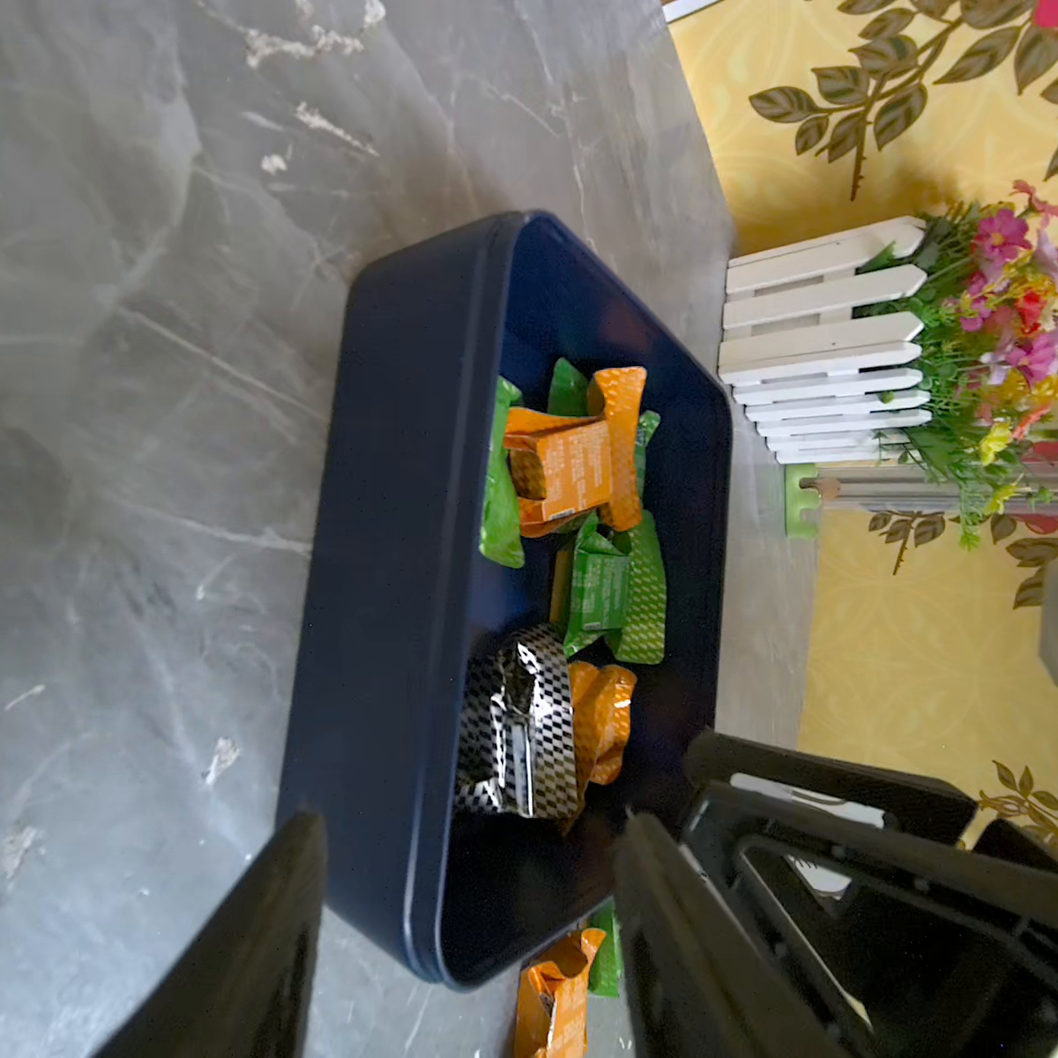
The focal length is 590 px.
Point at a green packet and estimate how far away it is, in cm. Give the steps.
Pixel: (593, 567)
Opposite edges: (588, 645), (595, 519)
Size in pixels = sqrt((595 - 588)**2 + (645 - 519)**2) = 126 px
Physical size ~ 5.3 cm
Depth = focal length * physical size / size in pixels = 590 * 5.3 / 126 = 24.8 cm
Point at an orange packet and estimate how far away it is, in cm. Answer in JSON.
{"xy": [617, 383], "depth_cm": 25.6}
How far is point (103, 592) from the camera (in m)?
0.132
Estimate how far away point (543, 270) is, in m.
0.188
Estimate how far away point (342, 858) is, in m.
0.146
